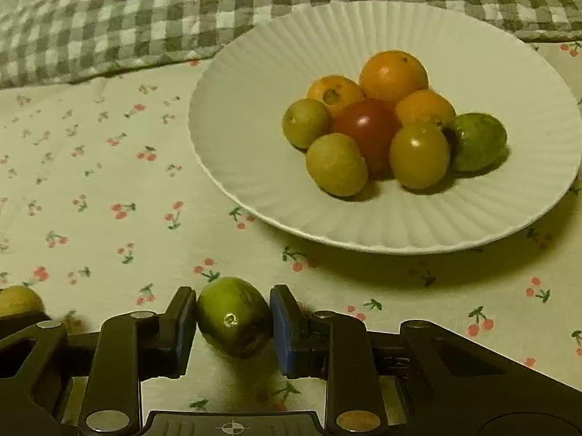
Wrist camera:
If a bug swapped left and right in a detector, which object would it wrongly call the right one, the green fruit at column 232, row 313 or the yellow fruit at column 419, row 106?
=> the green fruit
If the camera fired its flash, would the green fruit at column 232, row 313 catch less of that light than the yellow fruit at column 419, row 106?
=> no
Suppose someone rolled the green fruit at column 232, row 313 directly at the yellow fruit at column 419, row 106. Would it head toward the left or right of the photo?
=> right
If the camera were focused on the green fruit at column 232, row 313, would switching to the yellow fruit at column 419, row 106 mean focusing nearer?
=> no
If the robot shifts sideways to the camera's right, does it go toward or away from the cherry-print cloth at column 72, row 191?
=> away from
